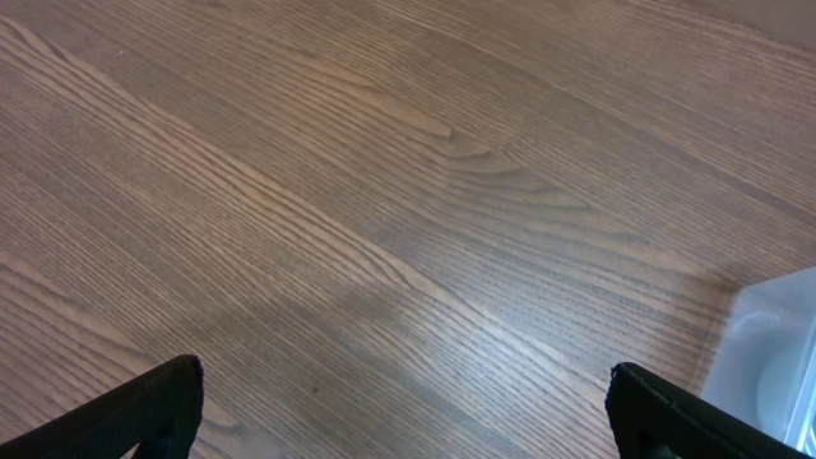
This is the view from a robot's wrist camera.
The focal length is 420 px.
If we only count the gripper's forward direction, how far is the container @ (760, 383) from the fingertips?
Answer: Still 0.151 m.
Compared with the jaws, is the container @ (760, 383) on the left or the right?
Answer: I'd say right.
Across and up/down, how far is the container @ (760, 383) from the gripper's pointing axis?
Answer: Move the gripper 0.258 m right and 0.160 m down.
